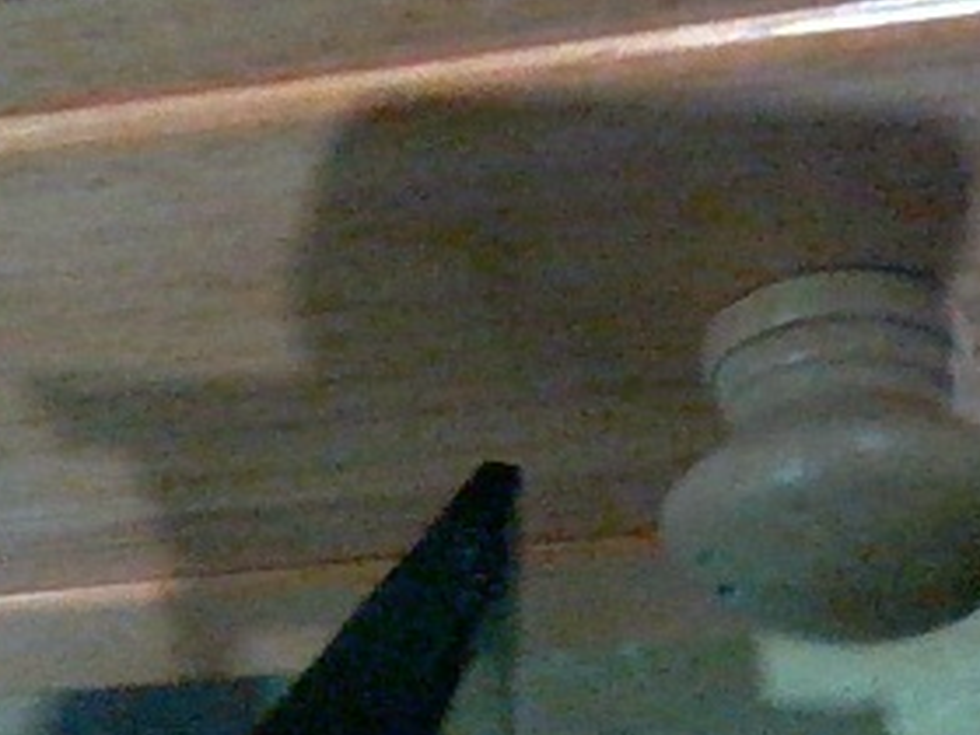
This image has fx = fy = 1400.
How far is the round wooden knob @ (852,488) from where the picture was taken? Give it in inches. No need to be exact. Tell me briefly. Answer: From the lens, the round wooden knob @ (852,488) is about 3 in away.
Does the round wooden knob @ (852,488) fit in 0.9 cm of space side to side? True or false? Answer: False
